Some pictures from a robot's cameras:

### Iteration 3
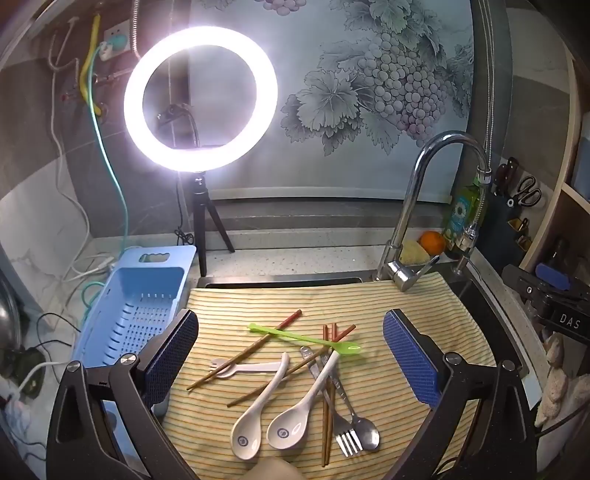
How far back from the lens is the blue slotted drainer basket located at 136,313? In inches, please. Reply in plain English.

Around 14.3 in.


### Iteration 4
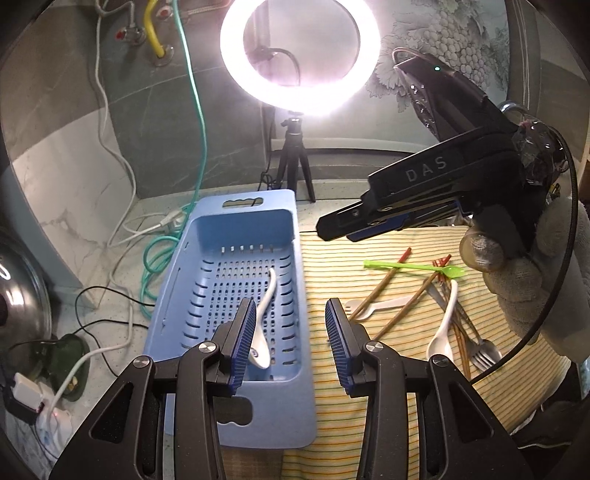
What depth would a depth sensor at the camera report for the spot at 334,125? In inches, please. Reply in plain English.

That's 18.6 in.

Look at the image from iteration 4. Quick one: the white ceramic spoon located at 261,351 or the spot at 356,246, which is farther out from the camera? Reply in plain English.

The spot at 356,246 lies farther out.

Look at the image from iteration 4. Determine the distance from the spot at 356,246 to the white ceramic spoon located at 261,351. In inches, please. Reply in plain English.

My estimate is 8.6 in.


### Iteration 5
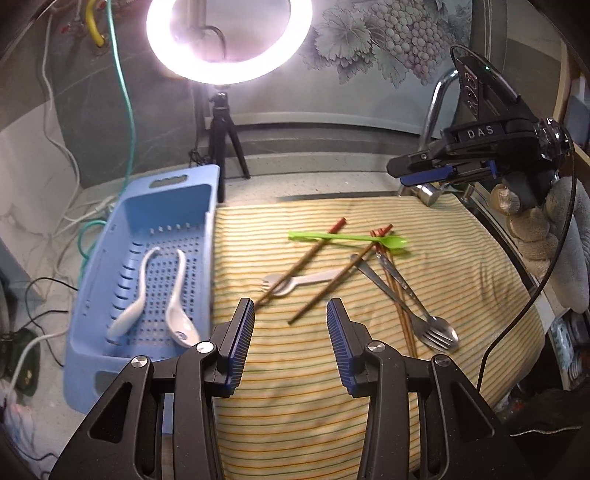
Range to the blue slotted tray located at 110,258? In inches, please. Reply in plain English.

Somewhere near 9.9 in.

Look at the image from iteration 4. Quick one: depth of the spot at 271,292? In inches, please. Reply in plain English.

It's roughly 12.4 in from the lens.

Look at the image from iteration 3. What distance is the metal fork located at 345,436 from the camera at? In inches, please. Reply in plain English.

It's 7.9 in away.

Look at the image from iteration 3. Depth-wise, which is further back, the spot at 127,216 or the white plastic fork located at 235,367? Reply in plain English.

the spot at 127,216

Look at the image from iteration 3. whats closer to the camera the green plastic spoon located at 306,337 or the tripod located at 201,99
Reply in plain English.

The closer one is the green plastic spoon.

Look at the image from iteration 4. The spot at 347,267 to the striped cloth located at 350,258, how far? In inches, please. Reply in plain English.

Close to 0.8 in.

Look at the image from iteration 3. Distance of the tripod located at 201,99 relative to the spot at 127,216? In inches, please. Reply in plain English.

Looks like 11.5 in.

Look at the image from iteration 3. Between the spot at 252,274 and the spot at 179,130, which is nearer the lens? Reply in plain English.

the spot at 179,130

